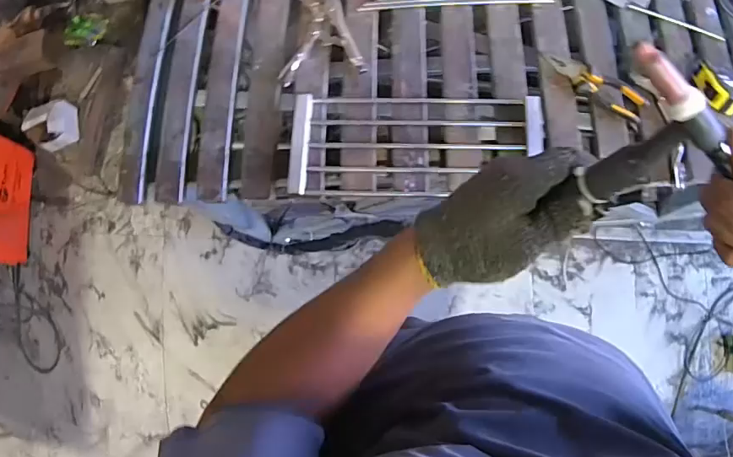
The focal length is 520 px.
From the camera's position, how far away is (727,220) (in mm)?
280

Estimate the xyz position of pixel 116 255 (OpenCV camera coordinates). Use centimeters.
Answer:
(-90.9, 12.4, 173.2)

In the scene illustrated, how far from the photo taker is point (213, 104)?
796 millimetres

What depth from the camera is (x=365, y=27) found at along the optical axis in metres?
0.789

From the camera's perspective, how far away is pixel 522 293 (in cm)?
153.2

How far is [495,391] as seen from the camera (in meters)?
0.389

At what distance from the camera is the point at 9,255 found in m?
1.713

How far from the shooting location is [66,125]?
1.615 meters

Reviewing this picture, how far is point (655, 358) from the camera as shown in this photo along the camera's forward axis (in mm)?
1448

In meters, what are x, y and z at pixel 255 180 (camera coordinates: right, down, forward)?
(-0.167, -0.069, 0.768)

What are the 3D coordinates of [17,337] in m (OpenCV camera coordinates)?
(-1.454, 0.500, 1.762)

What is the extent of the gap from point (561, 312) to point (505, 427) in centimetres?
128.2

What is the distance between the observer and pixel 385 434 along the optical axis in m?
0.394
